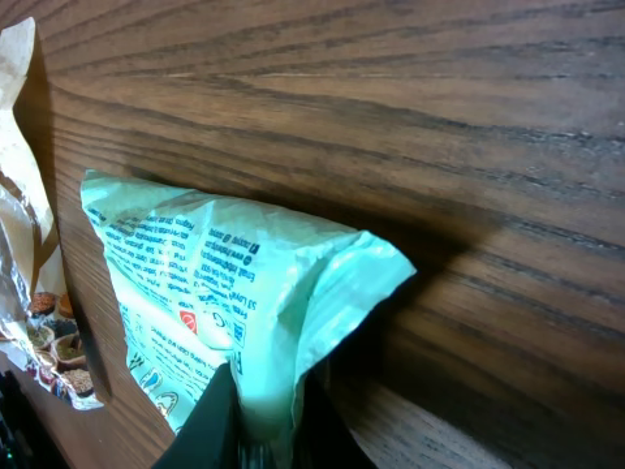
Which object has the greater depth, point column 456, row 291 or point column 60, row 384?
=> point column 60, row 384
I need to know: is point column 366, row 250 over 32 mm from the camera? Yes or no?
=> Yes.
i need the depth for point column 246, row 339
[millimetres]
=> 76
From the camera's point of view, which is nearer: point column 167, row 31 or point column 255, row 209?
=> point column 255, row 209
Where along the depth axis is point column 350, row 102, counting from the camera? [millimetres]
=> 84
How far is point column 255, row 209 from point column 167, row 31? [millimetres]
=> 64
